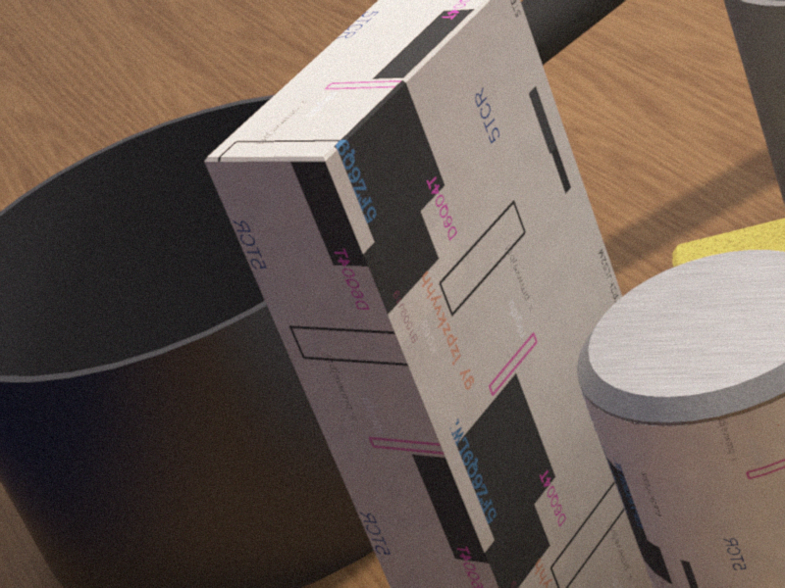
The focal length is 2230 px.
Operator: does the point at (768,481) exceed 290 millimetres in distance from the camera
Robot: Yep
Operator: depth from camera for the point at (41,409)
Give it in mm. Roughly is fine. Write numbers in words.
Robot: Six hundred sixty-three millimetres
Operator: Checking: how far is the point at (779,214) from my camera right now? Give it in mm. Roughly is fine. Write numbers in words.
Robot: Seven hundred eighty-five millimetres
